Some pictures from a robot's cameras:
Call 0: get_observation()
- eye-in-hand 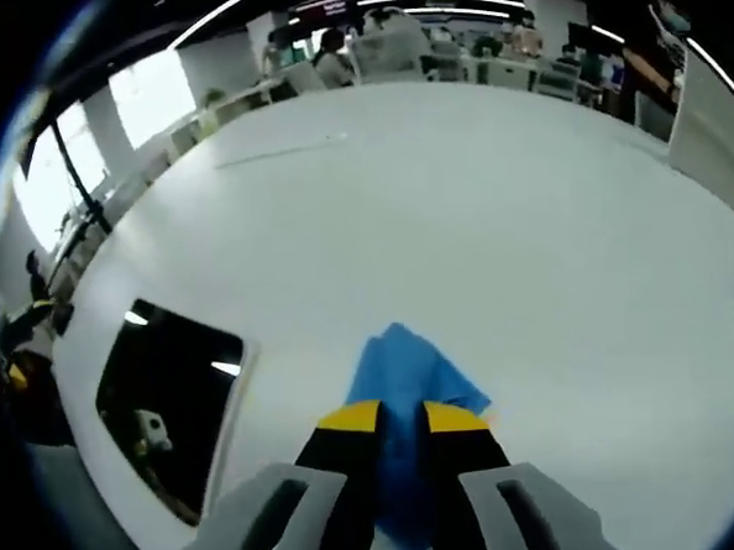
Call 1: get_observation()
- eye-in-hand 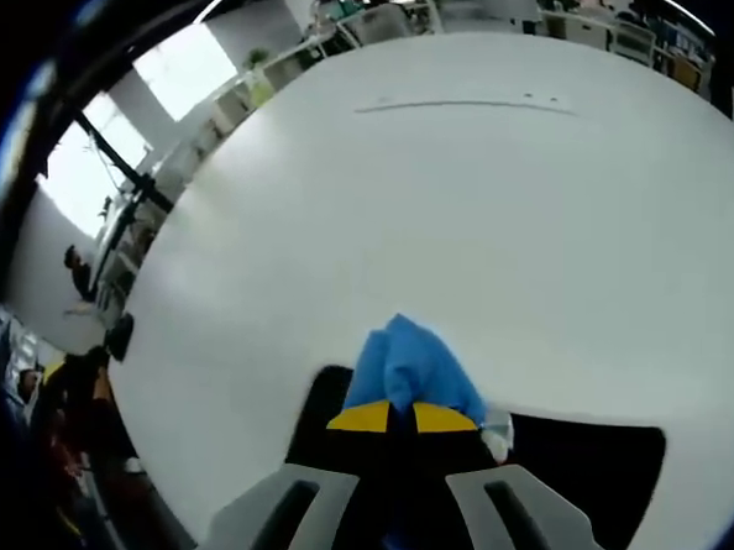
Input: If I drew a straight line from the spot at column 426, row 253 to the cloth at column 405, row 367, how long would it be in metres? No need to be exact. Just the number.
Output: 0.08
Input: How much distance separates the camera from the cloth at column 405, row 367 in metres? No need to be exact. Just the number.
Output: 0.11
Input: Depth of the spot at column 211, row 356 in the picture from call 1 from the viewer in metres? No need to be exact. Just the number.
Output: 0.20
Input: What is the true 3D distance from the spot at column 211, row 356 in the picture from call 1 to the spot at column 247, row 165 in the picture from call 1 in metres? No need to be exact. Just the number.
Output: 0.32
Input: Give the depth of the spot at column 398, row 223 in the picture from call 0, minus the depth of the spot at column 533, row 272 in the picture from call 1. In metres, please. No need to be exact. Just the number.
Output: 0.09
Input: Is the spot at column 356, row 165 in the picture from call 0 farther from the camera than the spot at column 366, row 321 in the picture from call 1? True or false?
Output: True.
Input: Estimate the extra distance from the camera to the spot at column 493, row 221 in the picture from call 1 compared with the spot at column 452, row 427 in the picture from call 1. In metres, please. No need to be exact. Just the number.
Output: 0.08
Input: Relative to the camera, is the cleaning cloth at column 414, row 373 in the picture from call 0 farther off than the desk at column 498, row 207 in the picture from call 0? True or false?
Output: False.
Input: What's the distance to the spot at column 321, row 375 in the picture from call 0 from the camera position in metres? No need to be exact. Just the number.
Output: 0.15
